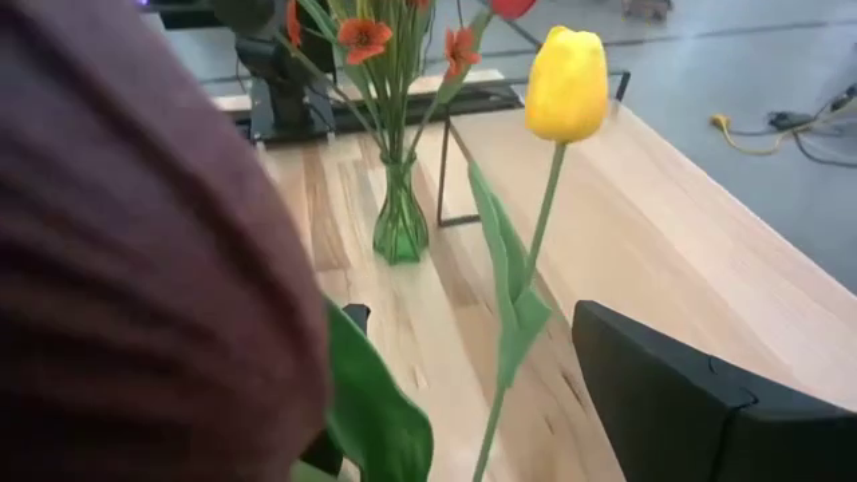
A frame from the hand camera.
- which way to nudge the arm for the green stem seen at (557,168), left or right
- Right.
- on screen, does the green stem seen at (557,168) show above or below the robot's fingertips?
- Above.
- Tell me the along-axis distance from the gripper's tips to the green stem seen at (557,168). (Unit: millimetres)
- 116 mm.
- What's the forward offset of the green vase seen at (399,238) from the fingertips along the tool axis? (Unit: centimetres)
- 36.1 cm.
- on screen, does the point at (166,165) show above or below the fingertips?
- Above.
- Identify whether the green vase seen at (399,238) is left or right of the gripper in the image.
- Left.
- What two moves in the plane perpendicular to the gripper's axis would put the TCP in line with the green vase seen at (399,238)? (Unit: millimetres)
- 45 mm to the left, 111 mm down.
